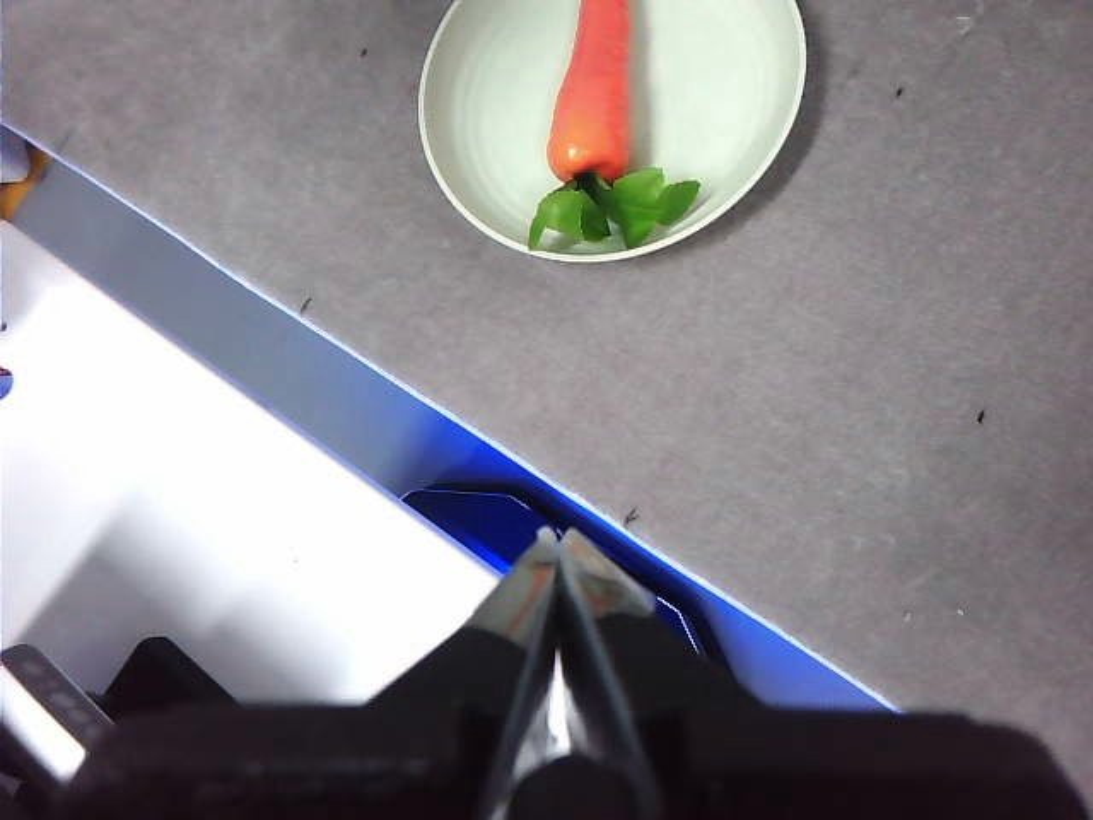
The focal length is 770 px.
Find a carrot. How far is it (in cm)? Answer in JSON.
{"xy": [590, 132], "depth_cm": 37.0}
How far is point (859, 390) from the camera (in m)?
0.36
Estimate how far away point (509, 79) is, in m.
0.43
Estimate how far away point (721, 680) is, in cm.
8.5
